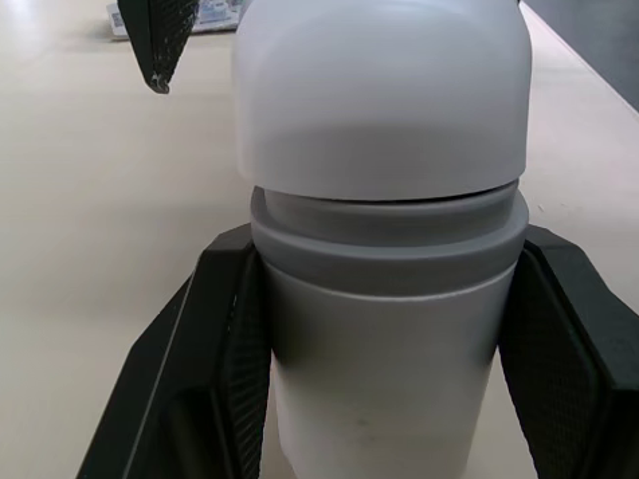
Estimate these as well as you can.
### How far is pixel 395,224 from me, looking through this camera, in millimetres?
65

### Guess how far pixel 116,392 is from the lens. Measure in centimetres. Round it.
6

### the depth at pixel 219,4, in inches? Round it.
15

